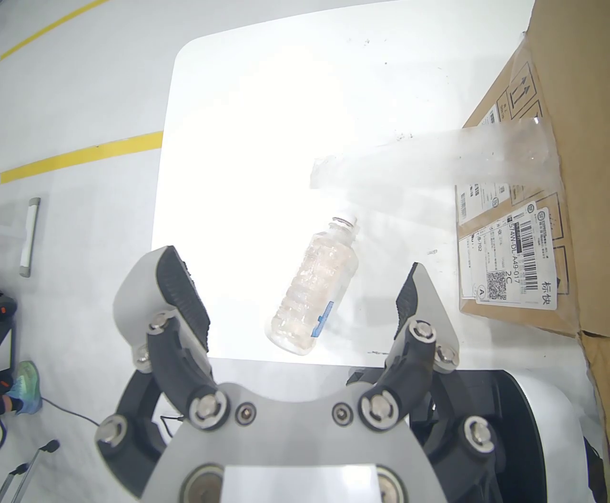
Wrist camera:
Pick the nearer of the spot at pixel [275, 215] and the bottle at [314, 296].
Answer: the bottle at [314, 296]
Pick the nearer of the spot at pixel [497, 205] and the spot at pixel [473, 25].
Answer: the spot at pixel [497, 205]
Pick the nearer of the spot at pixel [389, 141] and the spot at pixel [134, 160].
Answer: the spot at pixel [389, 141]
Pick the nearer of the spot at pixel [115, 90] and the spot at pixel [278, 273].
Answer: the spot at pixel [278, 273]
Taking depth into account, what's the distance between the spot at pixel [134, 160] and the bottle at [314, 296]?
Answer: 136.6 cm
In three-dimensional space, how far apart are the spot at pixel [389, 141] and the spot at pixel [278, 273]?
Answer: 25.1 cm
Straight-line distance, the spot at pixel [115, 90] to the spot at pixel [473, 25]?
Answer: 176.7 cm
